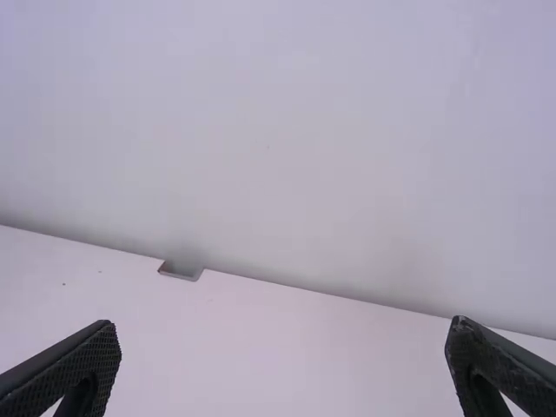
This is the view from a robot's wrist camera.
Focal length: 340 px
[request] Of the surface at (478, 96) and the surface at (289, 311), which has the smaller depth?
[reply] surface at (478, 96)
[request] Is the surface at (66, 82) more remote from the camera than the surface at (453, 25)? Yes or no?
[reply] yes
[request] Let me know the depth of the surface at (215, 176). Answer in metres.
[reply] 0.474
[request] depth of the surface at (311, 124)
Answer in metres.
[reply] 0.410
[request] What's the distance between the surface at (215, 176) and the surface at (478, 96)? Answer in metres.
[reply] 0.329
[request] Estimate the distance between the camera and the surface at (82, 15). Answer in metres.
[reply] 0.403
